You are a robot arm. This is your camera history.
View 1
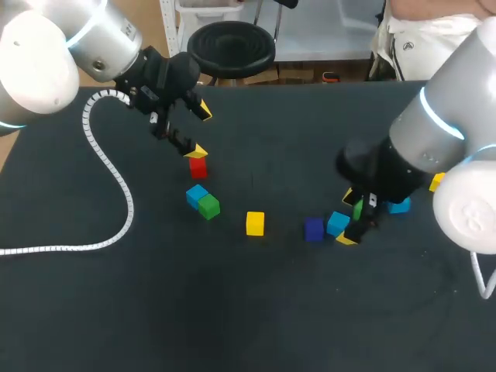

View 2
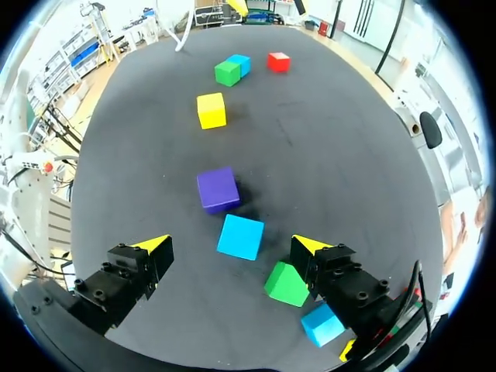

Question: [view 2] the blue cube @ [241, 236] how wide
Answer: About 30mm

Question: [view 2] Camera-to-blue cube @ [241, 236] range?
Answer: About 116mm

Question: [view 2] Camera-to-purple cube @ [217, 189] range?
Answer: About 131mm

